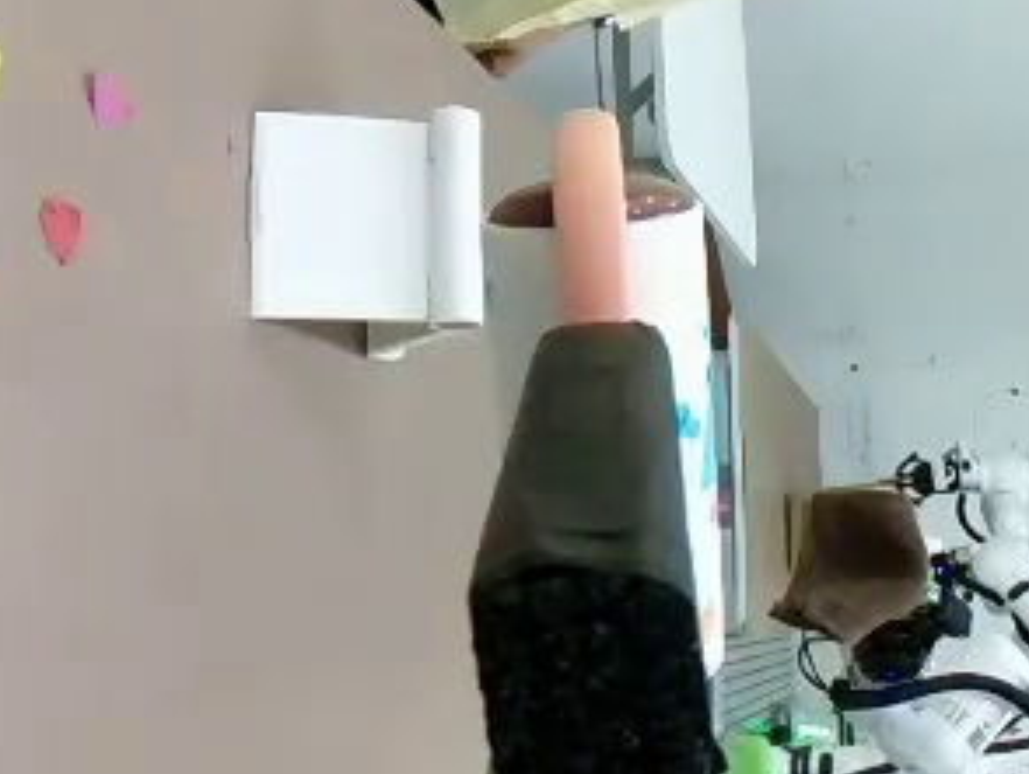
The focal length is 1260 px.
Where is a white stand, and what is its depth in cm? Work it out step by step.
Pixel: (362, 201)
Edges: (253, 234), (481, 234)
Size in pixels = 481 − 253 = 228 px
Real size ≈ 10.9 cm
Distance = focal length × real size ÷ size in pixels = 1260 × 10.9 ÷ 228 = 60.2 cm
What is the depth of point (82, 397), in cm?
45.3
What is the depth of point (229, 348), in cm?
55.2
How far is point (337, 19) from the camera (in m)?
0.653
